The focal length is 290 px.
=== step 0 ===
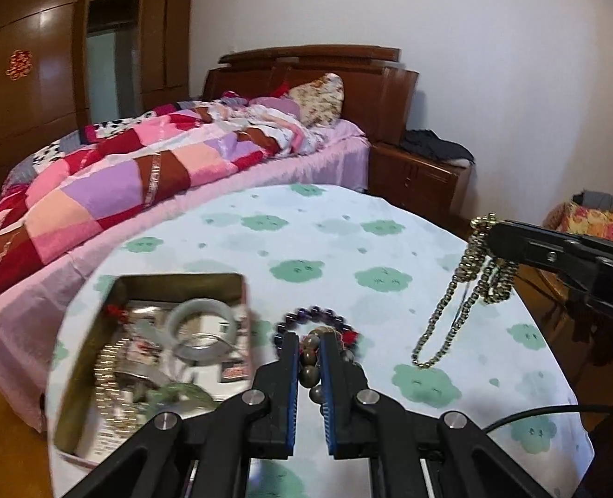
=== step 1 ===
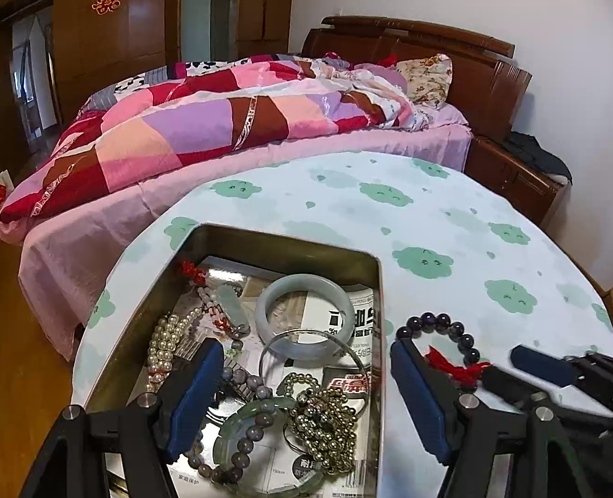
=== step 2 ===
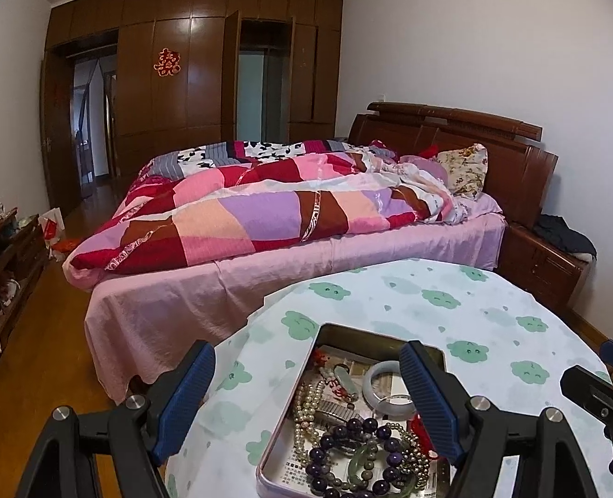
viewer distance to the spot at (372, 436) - 20 cm
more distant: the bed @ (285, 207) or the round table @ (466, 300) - the bed
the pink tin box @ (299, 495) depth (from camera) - 14 cm
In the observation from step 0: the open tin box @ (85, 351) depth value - 18 cm
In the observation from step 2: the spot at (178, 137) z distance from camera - 274 cm
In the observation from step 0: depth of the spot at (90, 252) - 62 cm
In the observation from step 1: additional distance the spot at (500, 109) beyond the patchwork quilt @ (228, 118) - 38 cm
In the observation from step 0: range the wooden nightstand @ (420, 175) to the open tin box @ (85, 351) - 152 cm
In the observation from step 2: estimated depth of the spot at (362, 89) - 283 cm
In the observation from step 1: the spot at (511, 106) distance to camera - 107 cm
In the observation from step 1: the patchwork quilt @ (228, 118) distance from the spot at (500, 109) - 136 cm
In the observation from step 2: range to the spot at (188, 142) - 281 cm
